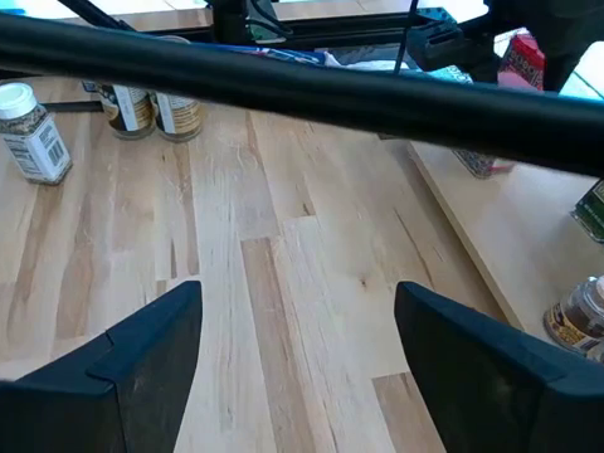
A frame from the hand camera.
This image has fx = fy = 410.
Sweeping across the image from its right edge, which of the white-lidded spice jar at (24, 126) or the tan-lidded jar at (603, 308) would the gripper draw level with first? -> the tan-lidded jar
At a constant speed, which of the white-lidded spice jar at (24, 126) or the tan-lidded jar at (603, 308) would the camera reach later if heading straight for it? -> the white-lidded spice jar
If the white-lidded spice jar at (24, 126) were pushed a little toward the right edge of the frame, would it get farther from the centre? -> no
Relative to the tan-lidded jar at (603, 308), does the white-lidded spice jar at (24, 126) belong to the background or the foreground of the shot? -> the background
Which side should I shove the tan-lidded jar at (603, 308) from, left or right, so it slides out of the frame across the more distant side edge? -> right
